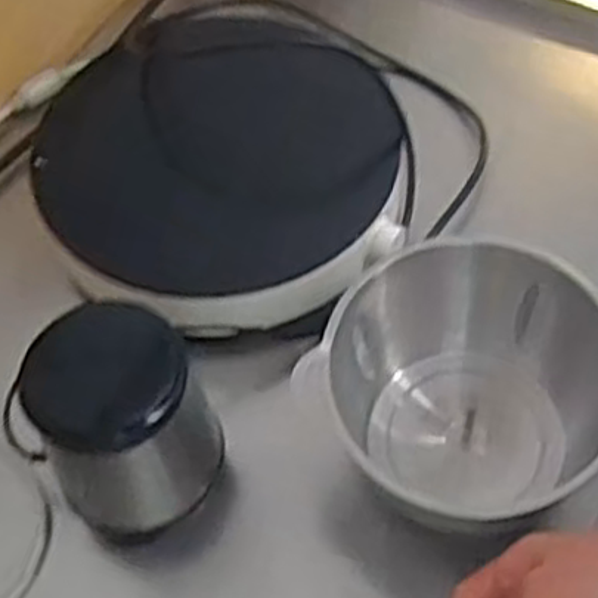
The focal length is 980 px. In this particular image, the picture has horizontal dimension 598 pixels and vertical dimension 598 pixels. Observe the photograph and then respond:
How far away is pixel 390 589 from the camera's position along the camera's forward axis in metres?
0.697

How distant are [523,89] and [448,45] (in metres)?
0.075

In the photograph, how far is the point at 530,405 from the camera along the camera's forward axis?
64.5 cm

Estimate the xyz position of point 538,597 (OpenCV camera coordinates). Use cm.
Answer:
(11.3, 14.0, 45.5)

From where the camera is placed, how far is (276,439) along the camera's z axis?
69.9cm

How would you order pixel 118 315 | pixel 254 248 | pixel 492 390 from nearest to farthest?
pixel 118 315 → pixel 492 390 → pixel 254 248

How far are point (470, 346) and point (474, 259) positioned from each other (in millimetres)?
78

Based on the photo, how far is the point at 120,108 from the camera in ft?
2.385

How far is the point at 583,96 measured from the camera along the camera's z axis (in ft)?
2.587

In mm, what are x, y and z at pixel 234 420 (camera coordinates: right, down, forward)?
(-44, 85, 695)

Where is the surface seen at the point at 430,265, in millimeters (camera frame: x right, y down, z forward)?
(82, -21, 601)

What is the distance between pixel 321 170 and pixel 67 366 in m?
0.279

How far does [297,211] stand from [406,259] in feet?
0.594

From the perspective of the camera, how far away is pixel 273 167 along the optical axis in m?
0.740

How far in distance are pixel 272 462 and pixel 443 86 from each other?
336mm

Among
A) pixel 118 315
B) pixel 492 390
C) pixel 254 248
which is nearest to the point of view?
pixel 118 315

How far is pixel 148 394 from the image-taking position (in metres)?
0.530

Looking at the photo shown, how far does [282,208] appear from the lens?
755mm

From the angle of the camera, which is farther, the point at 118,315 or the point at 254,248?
the point at 254,248

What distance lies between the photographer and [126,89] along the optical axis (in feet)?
2.358

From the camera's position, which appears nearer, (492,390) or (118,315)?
(118,315)

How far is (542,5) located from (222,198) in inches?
12.95
